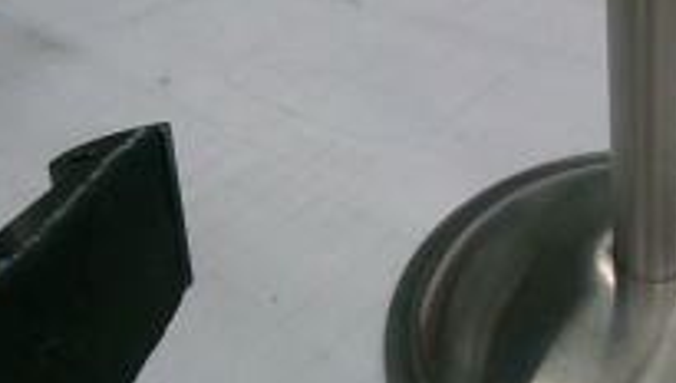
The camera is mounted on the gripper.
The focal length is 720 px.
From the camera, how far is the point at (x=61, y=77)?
~42.8 cm
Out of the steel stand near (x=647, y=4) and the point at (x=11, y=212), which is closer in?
the steel stand near (x=647, y=4)
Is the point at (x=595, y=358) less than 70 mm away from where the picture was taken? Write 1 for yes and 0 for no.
0
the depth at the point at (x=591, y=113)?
~27.0 cm
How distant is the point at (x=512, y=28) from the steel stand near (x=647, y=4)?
~21.9 cm
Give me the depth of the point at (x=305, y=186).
~27.7 cm
